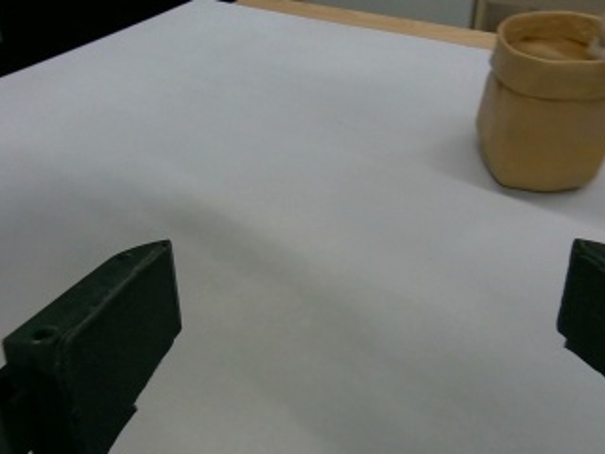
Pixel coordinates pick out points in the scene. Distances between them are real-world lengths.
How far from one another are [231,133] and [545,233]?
23.0 cm

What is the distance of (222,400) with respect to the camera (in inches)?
6.86

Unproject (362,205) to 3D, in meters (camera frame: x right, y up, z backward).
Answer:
(0.036, 0.013, -0.247)

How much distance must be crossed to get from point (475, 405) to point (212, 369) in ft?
0.366

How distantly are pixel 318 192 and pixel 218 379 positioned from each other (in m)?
0.128

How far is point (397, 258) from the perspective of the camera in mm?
215

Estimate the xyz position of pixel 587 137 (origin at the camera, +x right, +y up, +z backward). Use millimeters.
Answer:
(150, 47, -205)

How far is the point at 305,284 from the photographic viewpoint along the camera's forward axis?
21.1 centimetres

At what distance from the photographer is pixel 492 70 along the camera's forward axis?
225 millimetres

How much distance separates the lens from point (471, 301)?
0.621ft

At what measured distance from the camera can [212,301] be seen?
21.1 centimetres

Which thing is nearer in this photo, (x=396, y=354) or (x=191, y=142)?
(x=396, y=354)

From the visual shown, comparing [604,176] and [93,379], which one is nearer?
[93,379]

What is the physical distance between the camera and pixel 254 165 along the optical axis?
291 millimetres

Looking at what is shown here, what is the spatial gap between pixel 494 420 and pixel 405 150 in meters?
0.181

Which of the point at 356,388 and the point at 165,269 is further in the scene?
the point at 356,388

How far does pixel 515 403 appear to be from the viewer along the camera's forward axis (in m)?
0.154

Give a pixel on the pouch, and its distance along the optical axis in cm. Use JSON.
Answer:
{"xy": [553, 108], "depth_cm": 19.9}
